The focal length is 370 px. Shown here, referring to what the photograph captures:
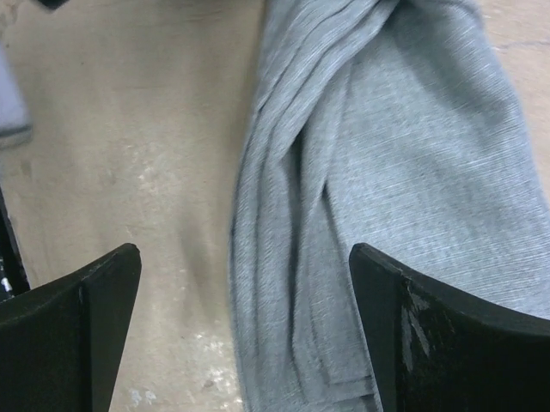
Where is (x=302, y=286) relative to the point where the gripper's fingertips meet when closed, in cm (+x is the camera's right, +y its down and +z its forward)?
(2.4, 1.9, 2.0)

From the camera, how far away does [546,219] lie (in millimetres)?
160

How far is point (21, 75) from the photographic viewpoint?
19.3cm

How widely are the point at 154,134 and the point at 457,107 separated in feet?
0.47

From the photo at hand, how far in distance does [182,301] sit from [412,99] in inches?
5.65

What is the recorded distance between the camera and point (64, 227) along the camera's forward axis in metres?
0.19

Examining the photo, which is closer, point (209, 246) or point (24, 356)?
point (24, 356)

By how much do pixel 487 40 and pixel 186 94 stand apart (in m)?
0.14

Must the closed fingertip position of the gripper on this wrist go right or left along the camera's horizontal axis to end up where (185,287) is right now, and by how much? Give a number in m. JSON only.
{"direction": "left", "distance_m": 0.032}

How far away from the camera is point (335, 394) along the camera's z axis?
169 mm

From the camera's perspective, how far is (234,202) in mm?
173

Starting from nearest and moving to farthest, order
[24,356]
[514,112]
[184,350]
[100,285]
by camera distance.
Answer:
1. [24,356]
2. [100,285]
3. [514,112]
4. [184,350]

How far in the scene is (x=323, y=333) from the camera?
0.17 meters

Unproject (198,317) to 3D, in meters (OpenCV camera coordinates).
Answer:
(-0.038, 0.055, 0.180)

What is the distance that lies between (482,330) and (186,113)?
15.8cm

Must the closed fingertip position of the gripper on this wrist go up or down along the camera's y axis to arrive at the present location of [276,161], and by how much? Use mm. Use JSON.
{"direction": "up", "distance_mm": 37}

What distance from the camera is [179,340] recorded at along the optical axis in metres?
0.18

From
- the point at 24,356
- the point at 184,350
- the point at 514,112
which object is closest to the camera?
the point at 24,356

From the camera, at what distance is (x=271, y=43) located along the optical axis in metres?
0.17

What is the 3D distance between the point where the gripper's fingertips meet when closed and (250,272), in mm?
28

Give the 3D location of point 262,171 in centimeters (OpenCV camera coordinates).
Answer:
(-0.6, -1.5, 16.4)

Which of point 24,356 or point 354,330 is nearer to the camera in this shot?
point 24,356

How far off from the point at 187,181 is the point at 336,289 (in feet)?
0.29

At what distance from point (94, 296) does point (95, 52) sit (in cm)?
14.6

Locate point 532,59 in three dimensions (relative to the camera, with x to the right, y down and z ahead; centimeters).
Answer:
(11.5, -6.6, 17.5)

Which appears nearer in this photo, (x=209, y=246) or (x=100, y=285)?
(x=100, y=285)

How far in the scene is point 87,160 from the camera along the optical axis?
188 millimetres
